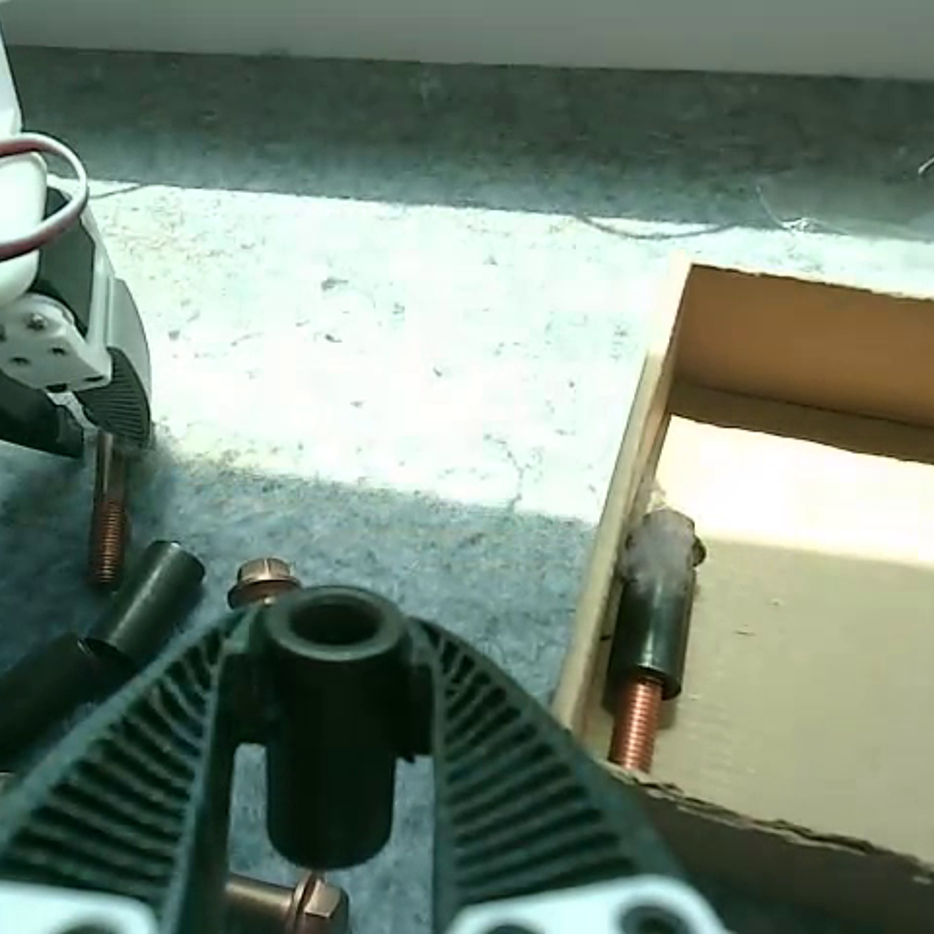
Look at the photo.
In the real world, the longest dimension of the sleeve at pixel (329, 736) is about 1.5 inches.
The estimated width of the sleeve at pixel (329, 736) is 0.8 inches.
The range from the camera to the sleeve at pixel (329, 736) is 4.5 inches.
